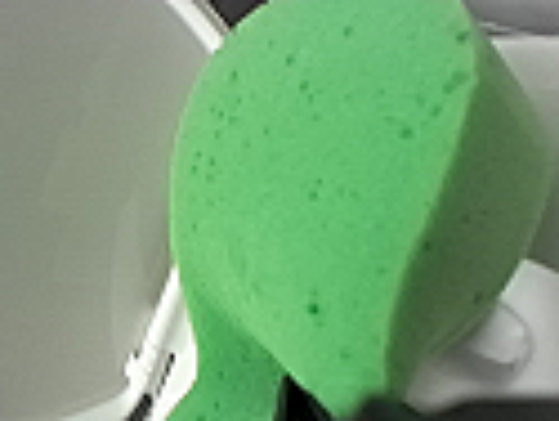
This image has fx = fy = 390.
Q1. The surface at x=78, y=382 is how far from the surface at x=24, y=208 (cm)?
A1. 13.5 cm

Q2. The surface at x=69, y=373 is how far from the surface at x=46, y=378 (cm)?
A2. 1.4 cm

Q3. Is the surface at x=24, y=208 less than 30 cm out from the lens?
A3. yes

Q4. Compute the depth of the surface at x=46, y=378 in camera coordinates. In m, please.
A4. 0.253 m

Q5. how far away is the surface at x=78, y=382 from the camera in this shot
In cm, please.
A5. 26.6 cm

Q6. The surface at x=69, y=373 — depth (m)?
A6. 0.260 m

